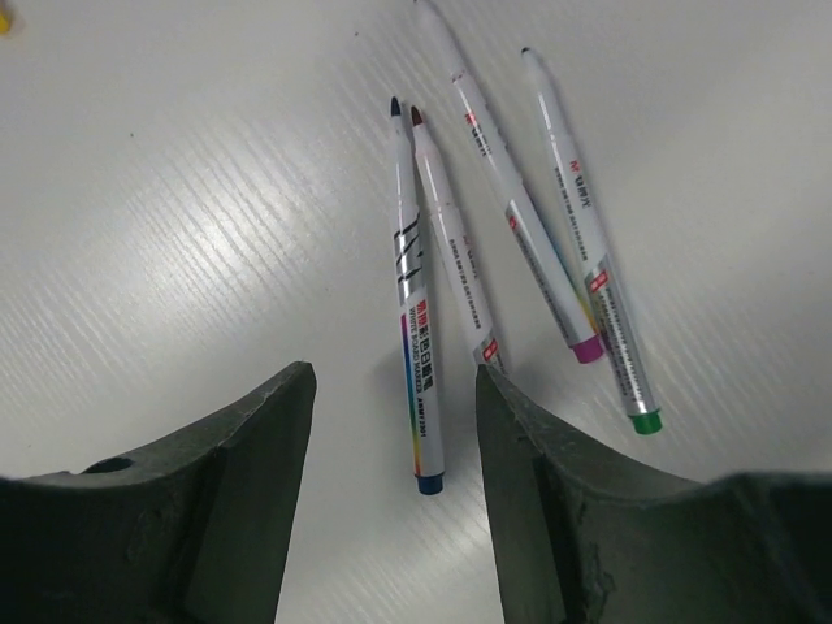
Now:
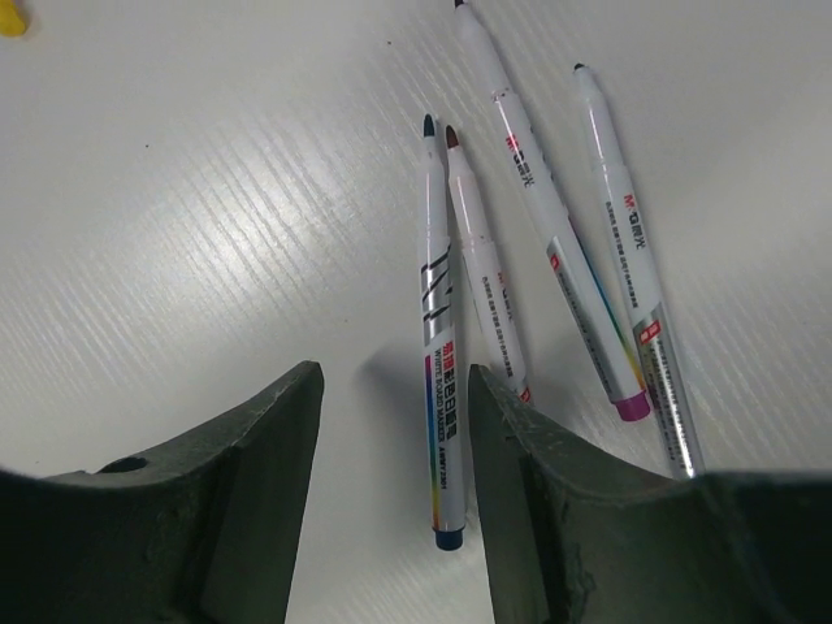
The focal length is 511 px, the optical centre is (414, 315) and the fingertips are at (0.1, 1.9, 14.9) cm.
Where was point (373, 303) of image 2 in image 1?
[351, 271]
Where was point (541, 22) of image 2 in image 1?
[491, 13]
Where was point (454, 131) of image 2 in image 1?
[418, 111]
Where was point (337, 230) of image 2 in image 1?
[315, 206]
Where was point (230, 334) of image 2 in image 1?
[218, 309]
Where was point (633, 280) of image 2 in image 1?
[582, 235]
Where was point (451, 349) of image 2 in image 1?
[424, 307]
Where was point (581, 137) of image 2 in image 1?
[530, 111]
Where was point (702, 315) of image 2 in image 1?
[643, 264]
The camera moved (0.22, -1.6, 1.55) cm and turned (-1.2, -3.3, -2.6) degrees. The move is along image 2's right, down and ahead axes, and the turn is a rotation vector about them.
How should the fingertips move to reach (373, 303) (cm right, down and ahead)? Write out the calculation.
Match in image 1: (351, 271)
Lens distortion: small
With the camera's turn undone = (351, 271) rotated by (1.2, 3.3, 2.6) degrees = (383, 258)
Parallax in y = 258 − 303 = -45 px
Pixels from centre = 258 − 315 = -57 px
Depth = (focal length × move down − pixels from centre × move ahead) ÷ parallax = (511 × (-1.6) − (-57) × 1.55) ÷ (-45) = (-817.6 − (-88.35)) ÷ (-45) = -729.25 ÷ (-45) = 16.2 cm
Right of the camera = (x − centre x) × depth ÷ focal length = (373 − 414) × 16.2 ÷ 511 = -1.3 cm
Down from the camera = (y − centre y) × depth ÷ focal length = (303 − 315) × 16.2 ÷ 511 = -0.4 cm
From the fingertips = (right, down, depth) − fingertips = (-1.3, -0.4, 16.2) − (0.1, 1.9, 14.9) = (-1.4, -2.3, 1.3) cm
If I closed now, would that point be between the fingertips? no
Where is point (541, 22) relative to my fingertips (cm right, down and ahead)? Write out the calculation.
Match in image 1: (491, 13)
Lens distortion: small
With the camera's turn undone = (491, 13) rotated by (1.2, 3.3, 2.6) degrees = (537, -1)
Parallax in y = -1 − 22 = -23 px
Pixels from centre = -1 − 315 = -316 px
Depth = (focal length × move down − pixels from centre × move ahead) ÷ parallax = (511 × (-1.6) − (-316) × 1.55) ÷ (-23) = (-817.6 − (-489.8)) ÷ (-23) = -327.8 ÷ (-23) = 14.3 cm
Right of the camera = (x − centre x) × depth ÷ focal length = (541 − 414) × 14.3 ÷ 511 = 3.6 cm
Down from the camera = (y − centre y) × depth ÷ focal length = (22 − 315) × 14.3 ÷ 511 = -8.2 cm
From the fingertips = (right, down, depth) − fingertips = (3.6, -8.2, 14.3) − (0.1, 1.9, 14.9) = (3.5, -10.1, -0.6) cm
If I closed now, would that point be between the fingertips? no
